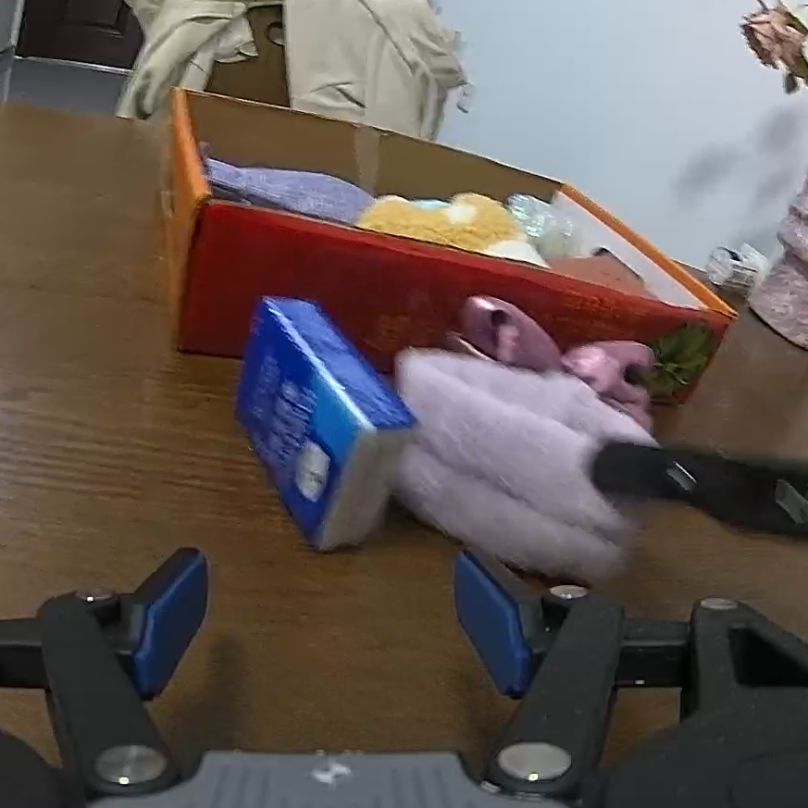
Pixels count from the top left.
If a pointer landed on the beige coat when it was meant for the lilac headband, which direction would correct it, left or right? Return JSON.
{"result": "right"}
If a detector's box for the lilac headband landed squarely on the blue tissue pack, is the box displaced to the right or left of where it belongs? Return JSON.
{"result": "left"}
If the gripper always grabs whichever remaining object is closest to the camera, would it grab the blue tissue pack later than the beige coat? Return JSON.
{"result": "no"}
